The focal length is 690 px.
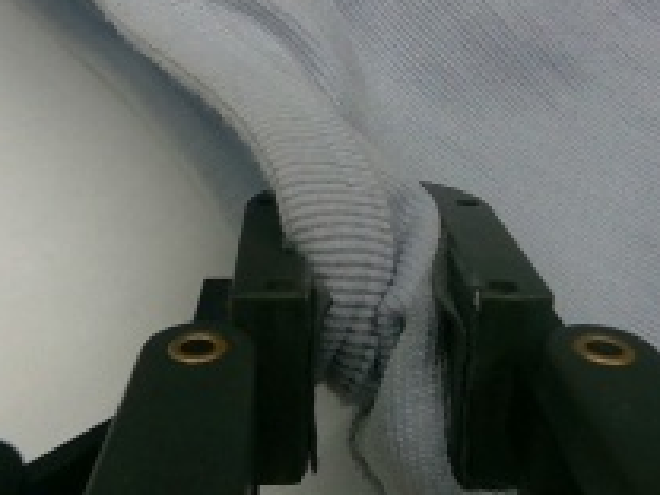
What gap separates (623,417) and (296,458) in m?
0.04

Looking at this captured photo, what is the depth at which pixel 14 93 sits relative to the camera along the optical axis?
17.3 cm

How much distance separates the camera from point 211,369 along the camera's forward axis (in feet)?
0.23

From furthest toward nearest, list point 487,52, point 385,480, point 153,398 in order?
point 487,52, point 385,480, point 153,398

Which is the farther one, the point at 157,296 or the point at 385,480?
the point at 157,296

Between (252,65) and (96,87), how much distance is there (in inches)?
2.88

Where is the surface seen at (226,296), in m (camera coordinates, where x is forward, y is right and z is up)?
(0.092, -0.014, -0.007)

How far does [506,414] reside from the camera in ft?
0.28

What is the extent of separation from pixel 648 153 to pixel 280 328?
4.82 inches

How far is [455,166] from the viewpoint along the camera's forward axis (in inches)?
6.31

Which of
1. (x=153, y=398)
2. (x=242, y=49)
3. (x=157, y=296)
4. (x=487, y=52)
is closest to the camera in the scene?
(x=153, y=398)

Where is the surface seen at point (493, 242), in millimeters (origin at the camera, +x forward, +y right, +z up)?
(94, 22, 1)

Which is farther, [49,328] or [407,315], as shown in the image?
[49,328]

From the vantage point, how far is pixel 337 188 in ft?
0.33

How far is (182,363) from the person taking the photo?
0.07 m

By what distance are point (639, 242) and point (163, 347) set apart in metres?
0.11

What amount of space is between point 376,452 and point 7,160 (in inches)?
4.68

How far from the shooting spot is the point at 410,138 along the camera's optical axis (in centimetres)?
16.4

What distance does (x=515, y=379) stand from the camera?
0.272 ft

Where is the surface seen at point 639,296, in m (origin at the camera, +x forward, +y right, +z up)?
(0.139, 0.062, -0.010)

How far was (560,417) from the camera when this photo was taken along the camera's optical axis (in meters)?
0.07

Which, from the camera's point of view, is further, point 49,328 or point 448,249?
point 49,328

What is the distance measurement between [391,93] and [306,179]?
0.257 ft
